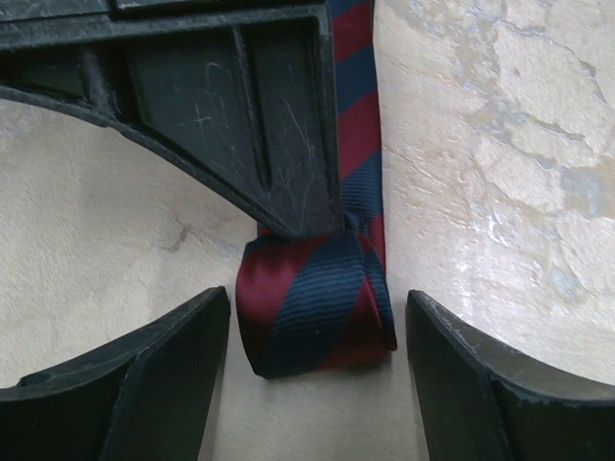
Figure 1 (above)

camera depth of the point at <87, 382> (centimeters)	7.3
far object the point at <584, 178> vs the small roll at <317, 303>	point at <584, 178>
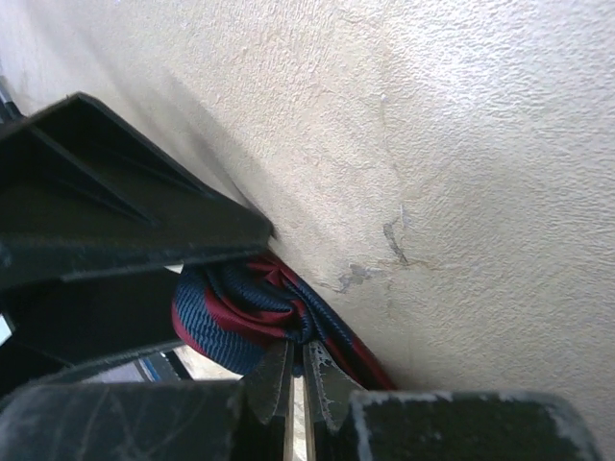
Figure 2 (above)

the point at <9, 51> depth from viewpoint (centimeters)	36.2
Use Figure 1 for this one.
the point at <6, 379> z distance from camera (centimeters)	15.0
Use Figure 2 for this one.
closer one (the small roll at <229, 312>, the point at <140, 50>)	small roll at <229, 312>
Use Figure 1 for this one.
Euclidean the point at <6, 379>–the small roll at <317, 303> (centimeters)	11.8
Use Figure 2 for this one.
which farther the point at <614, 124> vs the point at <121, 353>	point at <121, 353>
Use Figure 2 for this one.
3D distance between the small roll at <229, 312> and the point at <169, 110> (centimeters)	9.1
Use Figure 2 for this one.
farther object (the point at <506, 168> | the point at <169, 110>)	point at <169, 110>
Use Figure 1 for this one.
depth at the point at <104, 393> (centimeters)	7.1
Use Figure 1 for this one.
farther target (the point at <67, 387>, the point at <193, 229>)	point at <193, 229>
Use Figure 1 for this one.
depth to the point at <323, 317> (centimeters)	11.3
